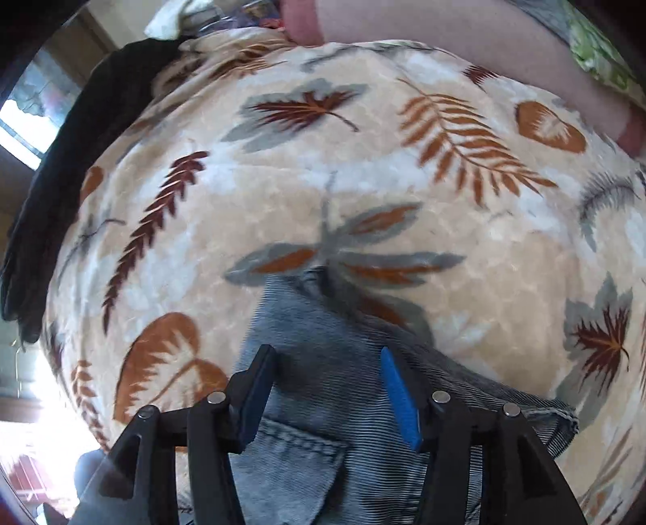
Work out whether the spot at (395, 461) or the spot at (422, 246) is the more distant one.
spot at (422, 246)
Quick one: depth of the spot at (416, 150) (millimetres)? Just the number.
178
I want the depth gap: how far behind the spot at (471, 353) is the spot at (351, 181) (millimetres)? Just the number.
43
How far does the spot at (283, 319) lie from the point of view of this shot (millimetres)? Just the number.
125
